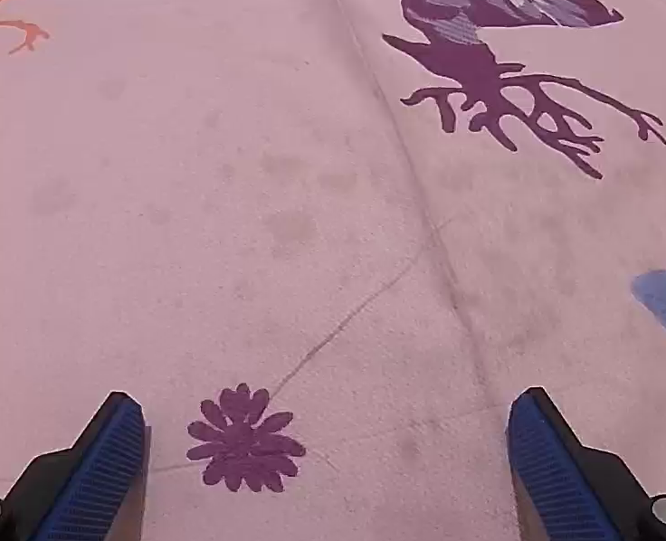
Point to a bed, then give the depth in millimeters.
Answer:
[252,194], 166 millimeters

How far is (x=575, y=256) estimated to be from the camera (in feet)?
0.51

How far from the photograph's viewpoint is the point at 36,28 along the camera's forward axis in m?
0.24

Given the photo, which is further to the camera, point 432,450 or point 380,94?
point 380,94

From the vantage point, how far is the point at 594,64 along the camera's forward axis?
228mm

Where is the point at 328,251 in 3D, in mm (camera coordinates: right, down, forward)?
(-1, -5, 153)

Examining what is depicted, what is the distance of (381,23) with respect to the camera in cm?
23.6

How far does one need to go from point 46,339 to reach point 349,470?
0.279 ft

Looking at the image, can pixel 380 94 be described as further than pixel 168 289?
Yes

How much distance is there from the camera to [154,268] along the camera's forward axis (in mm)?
148

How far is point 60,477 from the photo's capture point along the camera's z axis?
0.08 m

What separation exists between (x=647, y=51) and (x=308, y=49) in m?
0.18

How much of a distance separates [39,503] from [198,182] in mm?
114

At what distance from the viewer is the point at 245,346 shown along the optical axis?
0.443 ft

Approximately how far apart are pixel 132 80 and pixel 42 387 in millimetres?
132

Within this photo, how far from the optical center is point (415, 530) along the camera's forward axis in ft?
0.36

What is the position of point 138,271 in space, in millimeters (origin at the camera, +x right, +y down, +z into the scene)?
(-54, 1, 147)

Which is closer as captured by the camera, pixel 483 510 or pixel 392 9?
pixel 483 510
